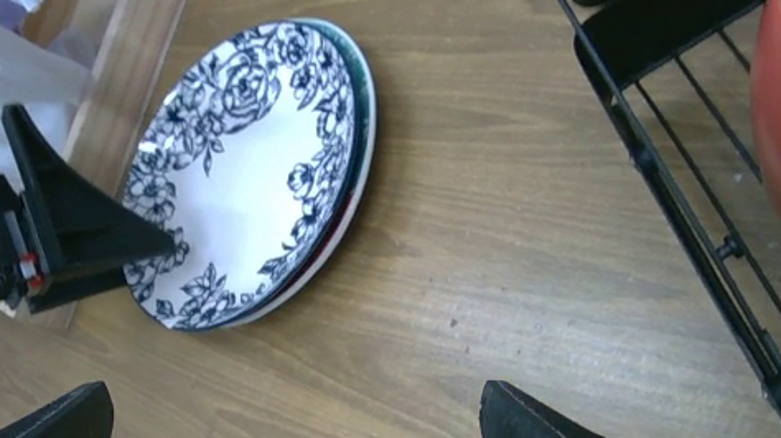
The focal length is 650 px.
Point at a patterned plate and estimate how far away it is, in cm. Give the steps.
Pixel: (239, 168)
Endpoints: (147, 311), (328, 40)
Apparent size = √((328 - 147)² + (311 - 40)²) = 326 px
Actual size ≈ 21.2 cm
Depth = focal length · actual size / apparent size = 650 · 21.2 / 326 = 42.3 cm
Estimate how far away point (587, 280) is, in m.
0.298
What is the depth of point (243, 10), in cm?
52.2
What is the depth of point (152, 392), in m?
0.485
